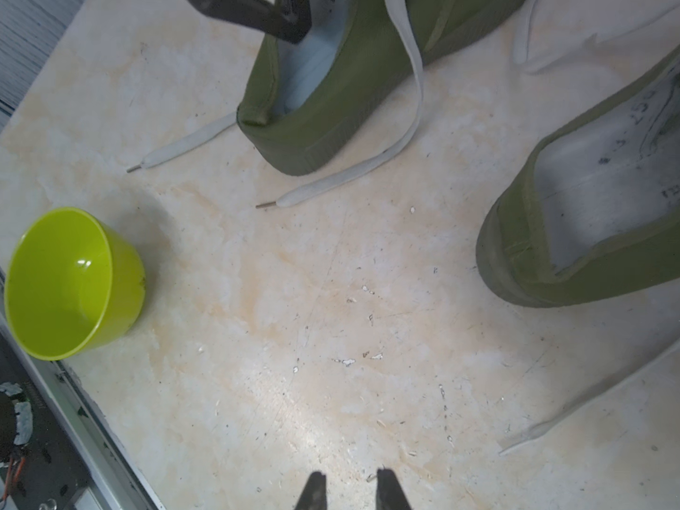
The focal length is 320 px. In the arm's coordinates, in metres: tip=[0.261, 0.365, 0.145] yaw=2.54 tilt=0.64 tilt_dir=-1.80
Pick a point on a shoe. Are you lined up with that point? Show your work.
Shoe: at (667, 185)
Going straight down, the gripper lands at: (404, 395)
Offset right in the image ≈ 0.153 m
Offset up in the image ≈ 0.120 m
Image right, in the arm's axes = (cos(yaw), sin(yaw)) = (cos(2.54), sin(2.54)) = (-0.824, 0.566)
Image up, in the arm's axes = (-sin(yaw), cos(yaw)) = (-0.566, -0.824)
Move = offset right × image right + offset up × image up = 0.153 × (-0.824, 0.566) + 0.120 × (-0.566, -0.824) = (-0.194, -0.012) m
New position = tip + move = (0.261, 0.365) + (-0.194, -0.012) = (0.067, 0.353) m
Length of the move = √((-0.194)² + (-0.012)²) = 0.194 m
Lined up (within 0.02 m)? 0.194 ≥ 0.02, so no
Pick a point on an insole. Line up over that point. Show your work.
Insole: at (306, 71)
Going straight down, the gripper lands at: (404, 395)
Offset right in the image ≈ -0.054 m
Offset up in the image ≈ 0.195 m
Image right, in the arm's axes = (cos(yaw), sin(yaw)) = (cos(2.54), sin(2.54)) = (-0.824, 0.566)
Image up, in the arm's axes = (-sin(yaw), cos(yaw)) = (-0.566, -0.824)
Move = offset right × image right + offset up × image up = -0.054 × (-0.824, 0.566) + 0.195 × (-0.566, -0.824) = (-0.066, -0.191) m
New position = tip + move = (0.261, 0.365) + (-0.066, -0.191) = (0.195, 0.174) m
Length of the move = √((-0.066)² + (-0.191)²) = 0.202 m
Lined up already (within 0.02 m)? 0.202 ≥ 0.02, so no
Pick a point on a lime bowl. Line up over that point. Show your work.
Lime bowl: at (76, 289)
Going straight down, the gripper lands at: (404, 395)
Offset right in the image ≈ -0.294 m
Offset up in the image ≈ 0.076 m
Image right, in the arm's axes = (cos(yaw), sin(yaw)) = (cos(2.54), sin(2.54)) = (-0.824, 0.566)
Image up, in the arm's axes = (-sin(yaw), cos(yaw)) = (-0.566, -0.824)
Move = offset right × image right + offset up × image up = -0.294 × (-0.824, 0.566) + 0.076 × (-0.566, -0.824) = (0.199, -0.229) m
New position = tip + move = (0.261, 0.365) + (0.199, -0.229) = (0.460, 0.136) m
Length of the move = √(0.199² + (-0.229)²) = 0.303 m
Lined up already (within 0.02 m)? 0.303 ≥ 0.02, so no
